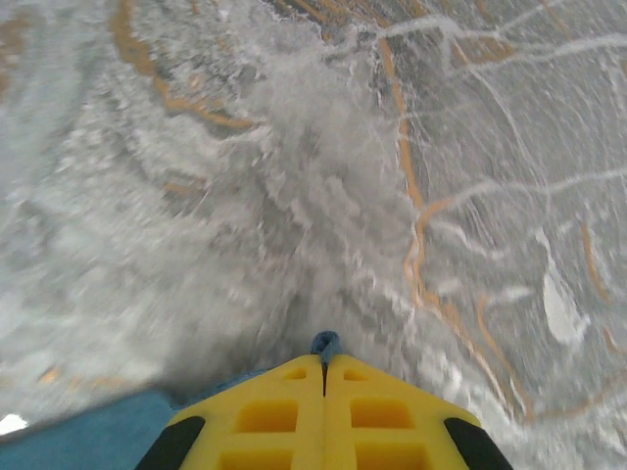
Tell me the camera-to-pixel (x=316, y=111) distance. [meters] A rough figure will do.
0.11 meters

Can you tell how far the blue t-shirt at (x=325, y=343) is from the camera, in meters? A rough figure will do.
0.11 meters

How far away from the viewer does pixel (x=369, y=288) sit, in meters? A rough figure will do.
0.12 meters

